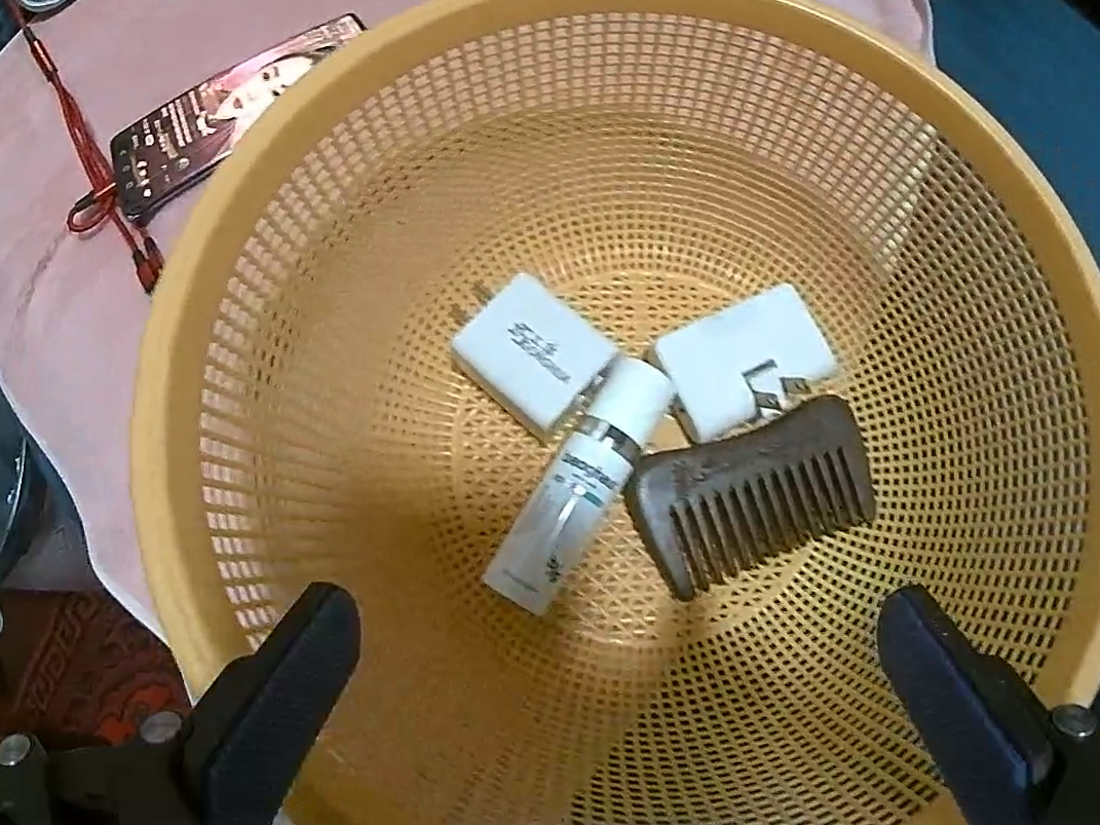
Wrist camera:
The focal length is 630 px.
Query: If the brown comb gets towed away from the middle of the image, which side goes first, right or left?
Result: Right
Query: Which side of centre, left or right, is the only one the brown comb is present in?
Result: Right
